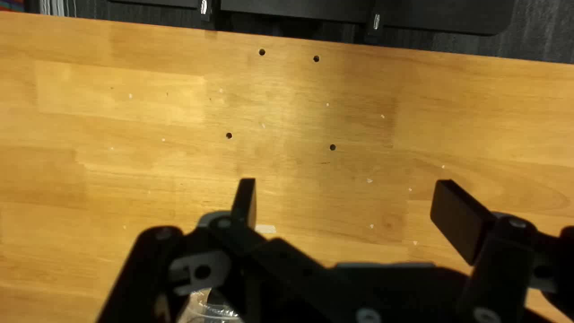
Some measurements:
Is pixel x=407, y=54 more than 10 in from where the picture was taken? Reply YES or NO.
YES
Depth of pixel x=303, y=173 from the viewer in inches? Digits only.
19.9
Pixel x=352, y=62 and pixel x=444, y=277: which one is nearer to the camera?
pixel x=444, y=277
depth from camera for pixel x=489, y=118
Use inches. Digits only.
18.7
Calculate the distance from pixel x=103, y=189 to pixel x=303, y=173. Use inches. Digits only.
12.8
Distance of pixel x=49, y=123 from the lens in inches? Digits only.
20.8
Pixel x=103, y=189 is how far from the camera in inches? Digits only.
21.1
Give me the direct distance from pixel x=407, y=54 to pixel x=352, y=62. Use inches. Digits only.
3.1
